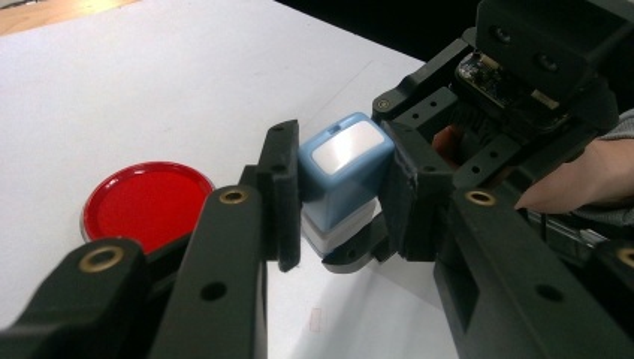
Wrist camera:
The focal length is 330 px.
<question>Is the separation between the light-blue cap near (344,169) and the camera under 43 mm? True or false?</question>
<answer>False.</answer>
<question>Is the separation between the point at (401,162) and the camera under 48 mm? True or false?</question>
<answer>False.</answer>
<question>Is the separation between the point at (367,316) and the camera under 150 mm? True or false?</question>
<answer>False.</answer>
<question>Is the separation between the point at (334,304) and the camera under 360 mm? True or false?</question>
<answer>True.</answer>
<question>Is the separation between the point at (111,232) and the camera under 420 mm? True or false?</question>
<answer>True.</answer>
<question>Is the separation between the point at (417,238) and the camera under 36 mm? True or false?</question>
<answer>False.</answer>
